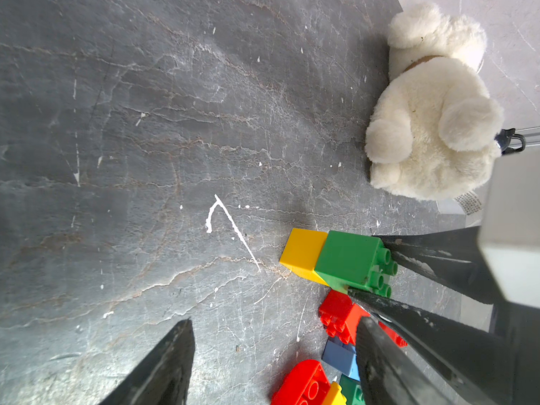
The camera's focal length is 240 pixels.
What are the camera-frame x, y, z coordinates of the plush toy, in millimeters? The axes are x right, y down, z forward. 182, -51, 274
